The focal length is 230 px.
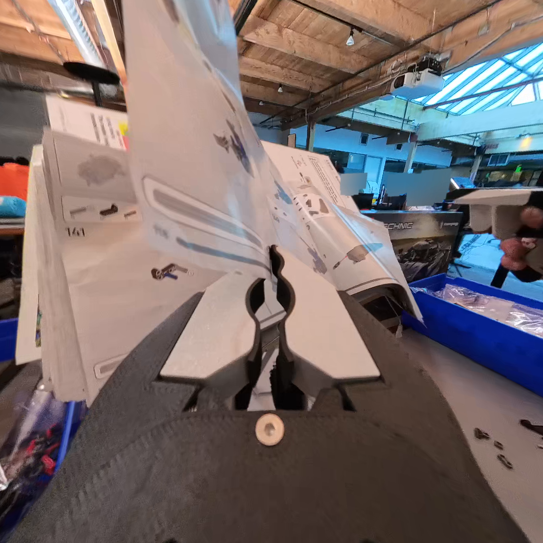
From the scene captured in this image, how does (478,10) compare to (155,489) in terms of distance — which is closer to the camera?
(155,489)

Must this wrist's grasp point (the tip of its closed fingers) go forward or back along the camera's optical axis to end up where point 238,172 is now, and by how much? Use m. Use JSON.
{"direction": "back", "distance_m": 0.047}

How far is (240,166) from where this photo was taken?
0.107m

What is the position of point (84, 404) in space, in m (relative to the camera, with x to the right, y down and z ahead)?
(-0.200, 0.143, 0.244)

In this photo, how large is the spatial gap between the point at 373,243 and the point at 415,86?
15.672 feet

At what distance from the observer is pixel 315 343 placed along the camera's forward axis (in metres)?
0.073

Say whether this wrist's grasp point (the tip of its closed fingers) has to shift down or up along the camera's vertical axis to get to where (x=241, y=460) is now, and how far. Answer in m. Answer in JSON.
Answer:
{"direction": "down", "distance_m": 0.053}

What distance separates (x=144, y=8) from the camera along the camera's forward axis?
0.065 metres

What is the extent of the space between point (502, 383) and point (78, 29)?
4779mm

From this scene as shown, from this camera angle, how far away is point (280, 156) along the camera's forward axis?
1.270ft

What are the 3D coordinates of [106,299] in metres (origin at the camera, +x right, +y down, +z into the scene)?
(-0.118, 0.020, 0.163)

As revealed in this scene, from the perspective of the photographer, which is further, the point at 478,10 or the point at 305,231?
the point at 478,10

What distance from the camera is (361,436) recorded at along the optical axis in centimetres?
4.8

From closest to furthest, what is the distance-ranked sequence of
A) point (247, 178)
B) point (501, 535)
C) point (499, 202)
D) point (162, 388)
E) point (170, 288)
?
point (501, 535), point (162, 388), point (247, 178), point (170, 288), point (499, 202)

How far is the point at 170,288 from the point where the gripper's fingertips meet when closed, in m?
0.091

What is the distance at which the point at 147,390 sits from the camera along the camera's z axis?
0.197 ft

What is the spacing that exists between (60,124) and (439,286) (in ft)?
2.687

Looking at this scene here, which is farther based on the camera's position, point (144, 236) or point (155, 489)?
point (144, 236)

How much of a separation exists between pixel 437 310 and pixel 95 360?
1.911 feet

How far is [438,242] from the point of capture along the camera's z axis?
0.591 m

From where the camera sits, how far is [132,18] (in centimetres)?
6.2

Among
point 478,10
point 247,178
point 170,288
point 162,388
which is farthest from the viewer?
point 478,10

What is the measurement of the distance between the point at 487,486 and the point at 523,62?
7.047 metres

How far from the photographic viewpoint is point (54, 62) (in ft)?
14.635

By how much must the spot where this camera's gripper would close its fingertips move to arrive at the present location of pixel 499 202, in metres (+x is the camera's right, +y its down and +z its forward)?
(0.263, -0.065, 0.112)

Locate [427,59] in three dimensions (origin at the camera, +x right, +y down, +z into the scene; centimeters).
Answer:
(239.6, -324.6, 349.3)

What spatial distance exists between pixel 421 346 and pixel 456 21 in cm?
497.1
